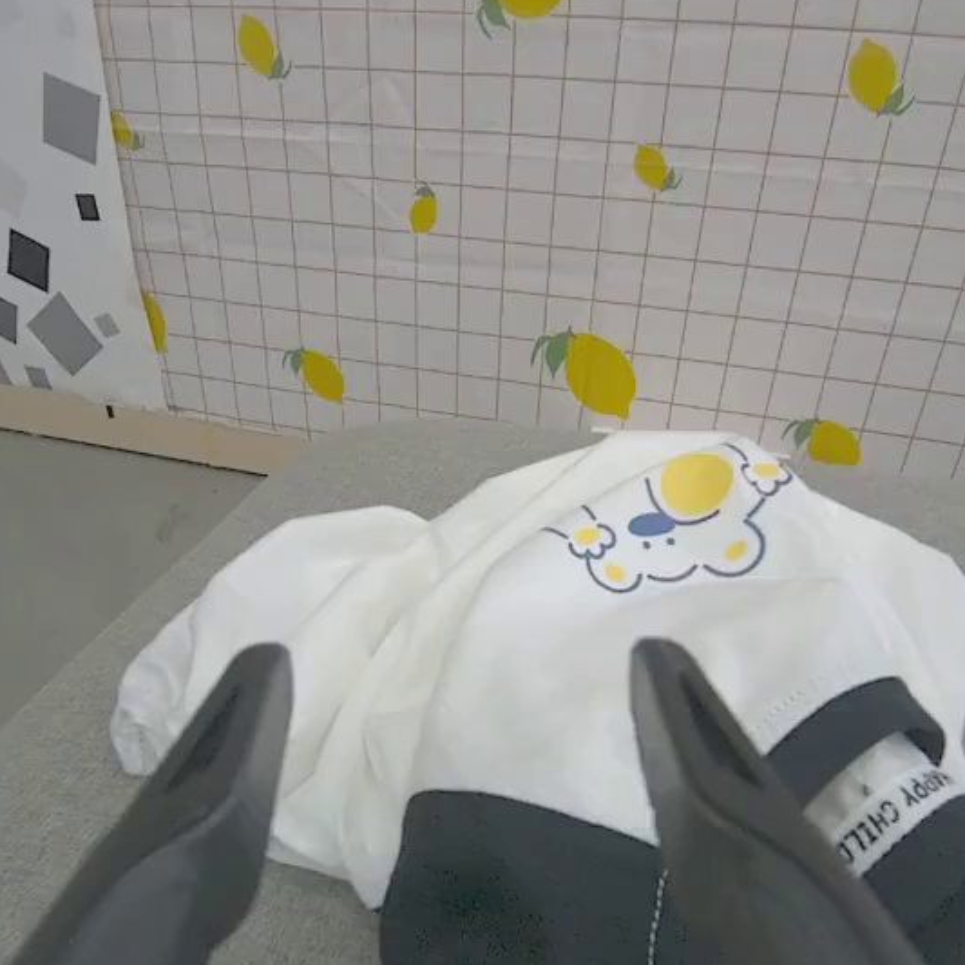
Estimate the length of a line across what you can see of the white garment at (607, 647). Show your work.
Physical span: about 28.8 cm
Edges: (117, 747), (961, 575)
Span in the image = sqrt((961 - 117)^2 + (747 - 575)^2) = 861 px
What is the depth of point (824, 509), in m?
0.287
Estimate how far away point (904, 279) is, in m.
0.849
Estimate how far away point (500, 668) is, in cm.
23.6
